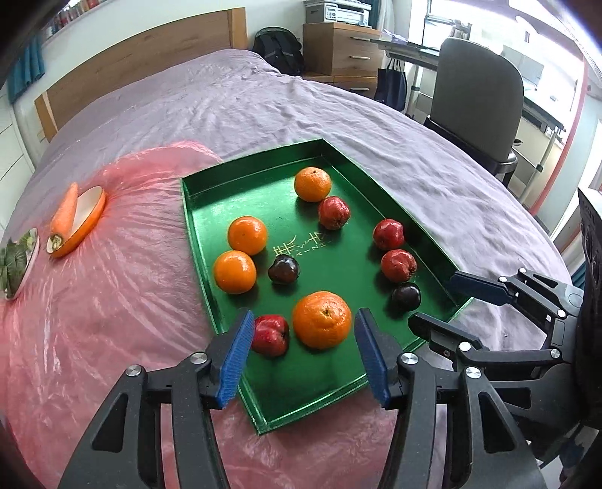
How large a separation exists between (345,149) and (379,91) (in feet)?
4.399

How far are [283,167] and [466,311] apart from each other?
0.994 ft

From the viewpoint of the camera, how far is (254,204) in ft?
0.907

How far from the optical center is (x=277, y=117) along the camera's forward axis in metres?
0.448

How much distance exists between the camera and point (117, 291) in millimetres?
192

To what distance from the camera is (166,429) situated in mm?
122

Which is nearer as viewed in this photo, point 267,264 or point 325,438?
point 325,438

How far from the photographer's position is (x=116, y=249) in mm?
227

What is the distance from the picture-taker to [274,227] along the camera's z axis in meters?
0.255

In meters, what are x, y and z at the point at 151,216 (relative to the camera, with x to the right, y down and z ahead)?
(-0.203, -0.052, 0.262)

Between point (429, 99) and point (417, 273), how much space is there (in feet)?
5.718

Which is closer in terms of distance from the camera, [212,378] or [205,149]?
[212,378]

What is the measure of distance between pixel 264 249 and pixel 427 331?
170mm

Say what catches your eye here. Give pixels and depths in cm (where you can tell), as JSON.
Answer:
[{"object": "red apple", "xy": [271, 335], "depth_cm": 16.0}, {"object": "green tray", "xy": [339, 391]}, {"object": "large orange", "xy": [323, 320], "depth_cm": 15.9}]

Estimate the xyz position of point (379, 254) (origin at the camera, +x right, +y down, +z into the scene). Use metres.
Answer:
(0.082, 0.000, 0.234)

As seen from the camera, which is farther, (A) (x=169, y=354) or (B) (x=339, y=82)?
(B) (x=339, y=82)

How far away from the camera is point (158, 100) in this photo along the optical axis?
65.7 centimetres

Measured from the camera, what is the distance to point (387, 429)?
0.120 meters
